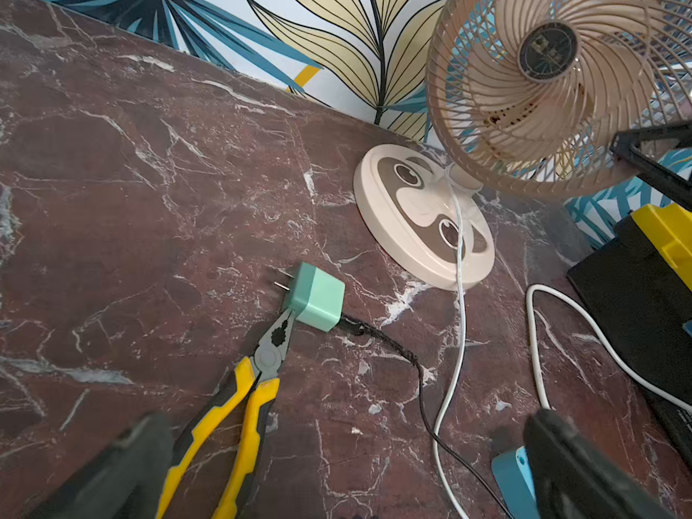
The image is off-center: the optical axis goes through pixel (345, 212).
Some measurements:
**Question:** where's the light-blue power strip relative to the fingertips? xyz in m, axes x right, y down, z forward
**Answer:** [0.140, 0.154, 0.215]

**Question:** Give me the signed offset of the beige desk fan from the camera along each of the axes x right, y down, z forward, in m.
**Answer:** [0.221, -0.149, 0.350]

**Question:** State the position of the pale-green plug adapter relative to the fingertips of the gripper as x, y, z values in m, with the camera axes being x right, y down, z forward.
**Answer:** [-0.025, 0.012, 0.213]

